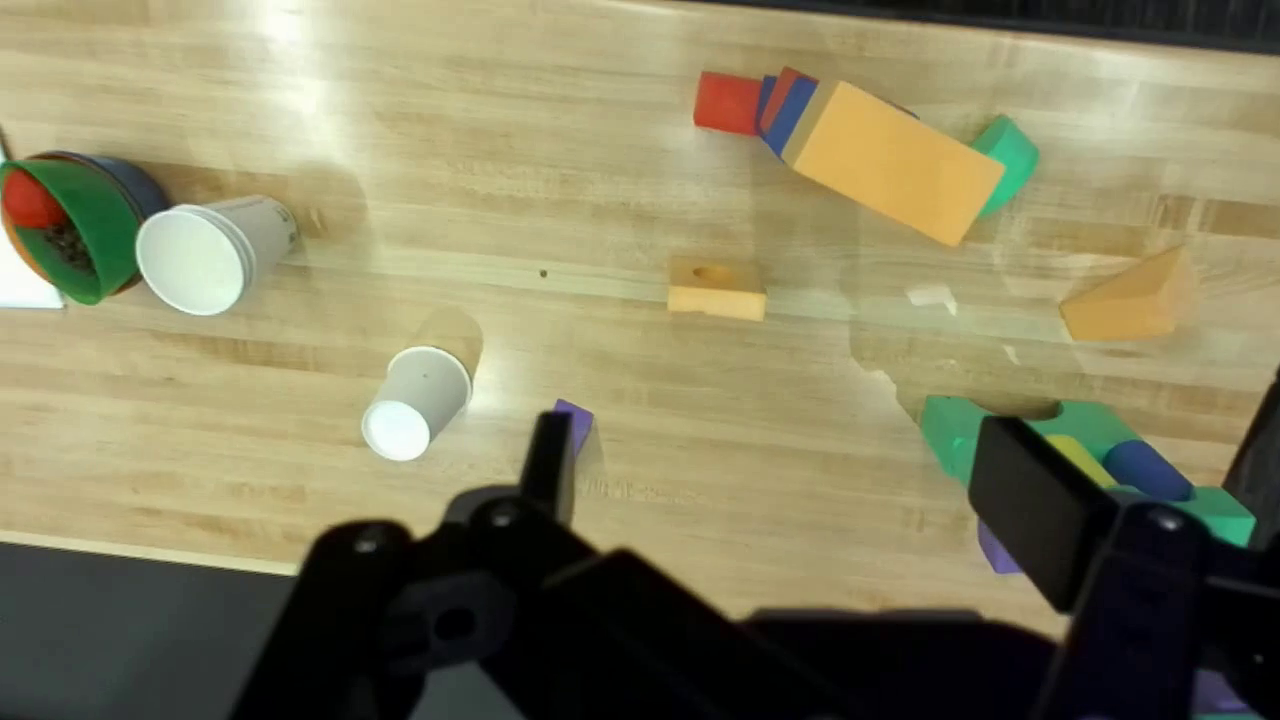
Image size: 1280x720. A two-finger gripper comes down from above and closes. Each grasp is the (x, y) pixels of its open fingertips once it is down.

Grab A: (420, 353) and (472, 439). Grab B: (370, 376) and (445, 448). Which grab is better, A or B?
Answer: B

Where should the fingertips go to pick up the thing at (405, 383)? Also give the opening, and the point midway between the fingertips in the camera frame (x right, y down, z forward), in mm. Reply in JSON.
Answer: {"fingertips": [[369, 385], [450, 438]], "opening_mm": 82, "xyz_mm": [-199, 45, 635]}

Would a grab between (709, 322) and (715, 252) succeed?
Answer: Yes

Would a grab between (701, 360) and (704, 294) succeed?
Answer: No

